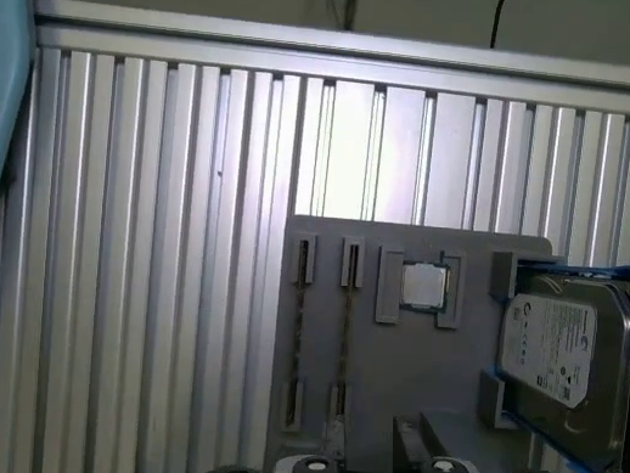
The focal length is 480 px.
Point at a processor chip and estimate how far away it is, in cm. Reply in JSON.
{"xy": [420, 287], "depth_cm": 35.9}
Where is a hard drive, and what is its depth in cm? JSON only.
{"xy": [566, 362], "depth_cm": 27.4}
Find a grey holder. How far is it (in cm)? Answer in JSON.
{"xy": [432, 373], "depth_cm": 37.0}
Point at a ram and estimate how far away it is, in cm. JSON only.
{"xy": [346, 337], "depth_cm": 36.3}
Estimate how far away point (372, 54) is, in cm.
36.0
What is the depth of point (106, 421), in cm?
37.2
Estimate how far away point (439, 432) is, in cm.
33.2
